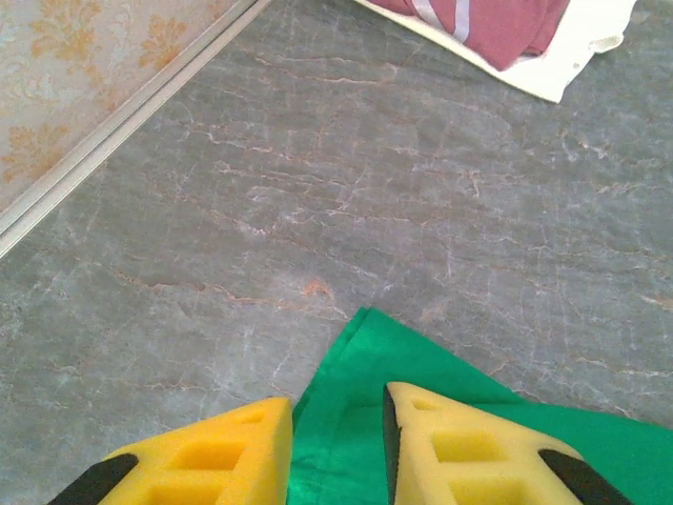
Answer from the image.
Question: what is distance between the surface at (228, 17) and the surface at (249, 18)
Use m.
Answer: Approximately 0.018 m.

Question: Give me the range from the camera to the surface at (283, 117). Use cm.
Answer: Approximately 30.9 cm.

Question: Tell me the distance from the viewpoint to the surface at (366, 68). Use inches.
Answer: Approximately 13.1 in.

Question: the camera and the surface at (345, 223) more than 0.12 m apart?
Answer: Yes.

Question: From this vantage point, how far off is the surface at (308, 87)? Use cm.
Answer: Approximately 32.2 cm.

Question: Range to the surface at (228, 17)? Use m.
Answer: Approximately 0.346 m.

